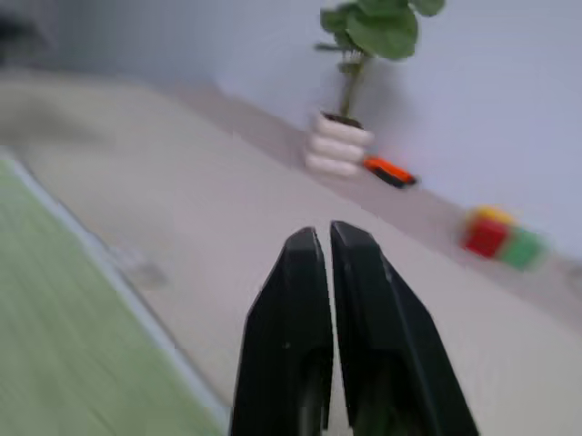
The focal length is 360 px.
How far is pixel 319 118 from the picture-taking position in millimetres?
537

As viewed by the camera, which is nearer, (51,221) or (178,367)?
(178,367)

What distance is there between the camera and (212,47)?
0.809m

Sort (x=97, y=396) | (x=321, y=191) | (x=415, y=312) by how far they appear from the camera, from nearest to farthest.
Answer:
(x=415, y=312), (x=97, y=396), (x=321, y=191)

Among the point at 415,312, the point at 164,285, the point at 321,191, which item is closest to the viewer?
the point at 415,312

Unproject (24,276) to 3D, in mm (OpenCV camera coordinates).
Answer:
(-172, 38, 228)

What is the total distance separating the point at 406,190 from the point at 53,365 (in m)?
0.524

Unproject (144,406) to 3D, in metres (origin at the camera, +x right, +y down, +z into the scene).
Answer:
(-0.071, 0.093, 0.173)

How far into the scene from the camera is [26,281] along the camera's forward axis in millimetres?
226

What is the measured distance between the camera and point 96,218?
30.3cm

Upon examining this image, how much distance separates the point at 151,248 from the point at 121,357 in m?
0.105

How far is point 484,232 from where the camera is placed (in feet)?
1.418

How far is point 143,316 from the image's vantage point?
0.224 m

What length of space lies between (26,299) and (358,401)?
22.7 centimetres

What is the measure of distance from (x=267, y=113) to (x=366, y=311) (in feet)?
2.481

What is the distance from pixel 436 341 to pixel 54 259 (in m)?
0.266

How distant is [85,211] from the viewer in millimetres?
308

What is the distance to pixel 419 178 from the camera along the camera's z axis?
61.8 cm

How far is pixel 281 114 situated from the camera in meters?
0.761

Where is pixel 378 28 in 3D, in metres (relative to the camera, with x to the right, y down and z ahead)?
(0.109, -0.233, 0.440)

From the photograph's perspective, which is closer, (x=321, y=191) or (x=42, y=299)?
(x=42, y=299)

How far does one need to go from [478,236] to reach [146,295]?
382 mm
